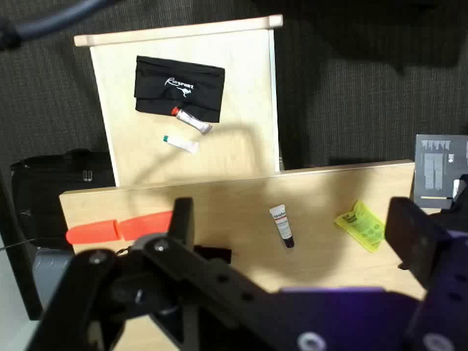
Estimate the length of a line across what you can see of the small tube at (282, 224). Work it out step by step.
True size ≈ 8.2 cm
Opposite edges: (276, 206), (290, 247)
Apparent size = √((290 - 276)² + (247 - 206)²) = 43 px
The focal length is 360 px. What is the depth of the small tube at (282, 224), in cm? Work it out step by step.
Distance from the camera = focal length · true size / apparent size = 360 · 8.2 / 43 = 68.7 cm
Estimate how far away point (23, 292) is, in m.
1.601
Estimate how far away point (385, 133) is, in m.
1.364
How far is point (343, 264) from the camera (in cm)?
68.4
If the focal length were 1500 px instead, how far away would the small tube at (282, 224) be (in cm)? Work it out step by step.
Distance from the camera = focal length · true size / apparent size = 1500 · 8.2 / 43 = 286.0 cm
